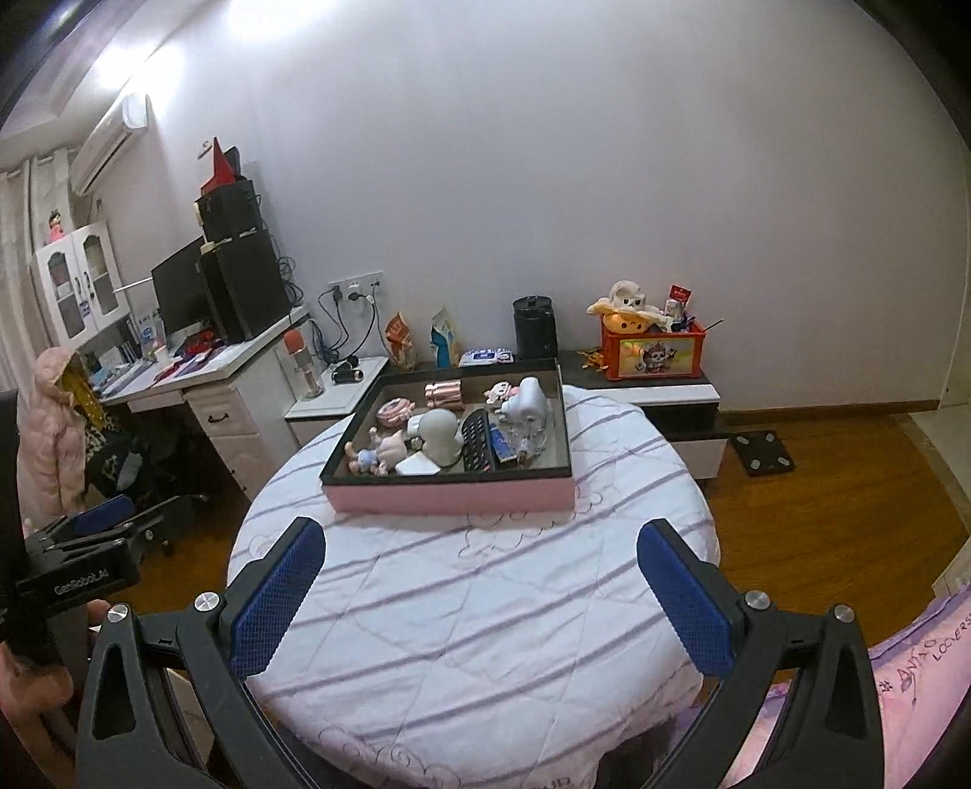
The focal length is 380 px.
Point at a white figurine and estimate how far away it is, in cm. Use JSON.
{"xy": [440, 434], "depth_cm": 44.7}
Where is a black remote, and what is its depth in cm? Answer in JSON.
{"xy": [477, 450], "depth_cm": 45.0}
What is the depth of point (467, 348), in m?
1.435
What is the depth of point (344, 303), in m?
1.382
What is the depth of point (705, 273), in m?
1.113
